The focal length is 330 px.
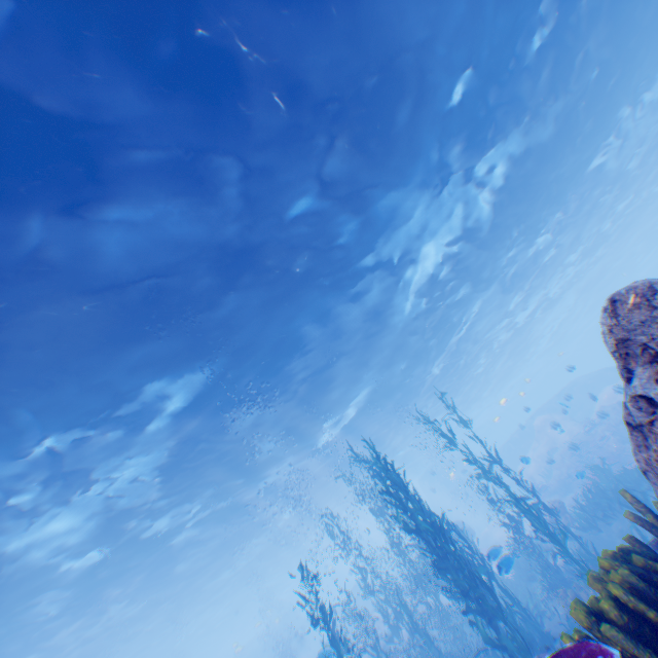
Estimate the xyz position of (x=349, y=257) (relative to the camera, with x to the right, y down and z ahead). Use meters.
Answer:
(0.77, -2.76, 12.70)

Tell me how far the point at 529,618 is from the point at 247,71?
16.6 m

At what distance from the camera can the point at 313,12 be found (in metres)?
7.12

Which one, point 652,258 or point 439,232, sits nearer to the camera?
point 439,232

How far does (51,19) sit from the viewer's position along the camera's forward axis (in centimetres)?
522

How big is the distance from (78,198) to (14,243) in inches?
60.5

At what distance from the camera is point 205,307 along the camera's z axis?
10.4m

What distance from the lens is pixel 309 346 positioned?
49.2 ft

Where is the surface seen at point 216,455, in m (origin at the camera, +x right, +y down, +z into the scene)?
(-5.58, 6.30, 16.31)

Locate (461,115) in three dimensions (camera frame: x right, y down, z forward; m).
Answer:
(4.58, -7.40, 11.41)

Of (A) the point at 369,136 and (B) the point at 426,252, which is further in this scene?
(B) the point at 426,252

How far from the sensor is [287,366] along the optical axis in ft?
49.0

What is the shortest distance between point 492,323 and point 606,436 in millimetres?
11033

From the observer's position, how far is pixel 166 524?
58.4 ft

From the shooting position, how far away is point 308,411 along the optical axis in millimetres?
19047

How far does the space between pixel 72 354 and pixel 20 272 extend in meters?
2.61

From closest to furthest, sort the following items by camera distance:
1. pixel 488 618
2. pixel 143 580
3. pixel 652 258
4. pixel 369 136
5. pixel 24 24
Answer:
1. pixel 24 24
2. pixel 488 618
3. pixel 369 136
4. pixel 143 580
5. pixel 652 258

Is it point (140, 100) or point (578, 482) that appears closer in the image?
point (140, 100)

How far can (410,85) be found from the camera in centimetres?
957

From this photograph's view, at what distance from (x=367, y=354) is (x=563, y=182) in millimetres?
15227

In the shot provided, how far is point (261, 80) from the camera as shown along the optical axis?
24.2ft

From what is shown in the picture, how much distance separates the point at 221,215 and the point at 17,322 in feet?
17.5

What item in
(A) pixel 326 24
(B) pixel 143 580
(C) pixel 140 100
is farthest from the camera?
(B) pixel 143 580
